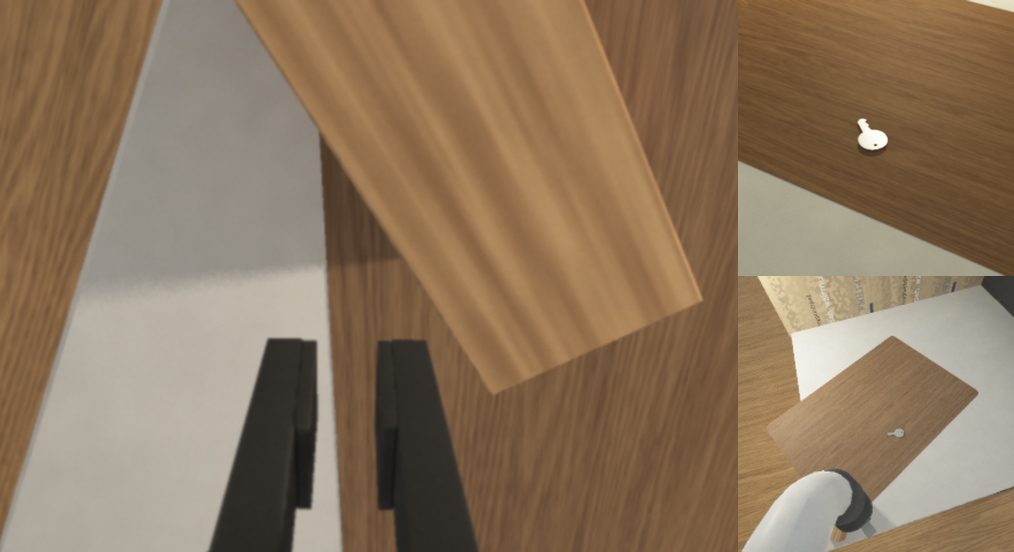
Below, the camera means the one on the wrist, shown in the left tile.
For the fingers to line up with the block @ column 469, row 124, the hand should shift 2 cm to the right.
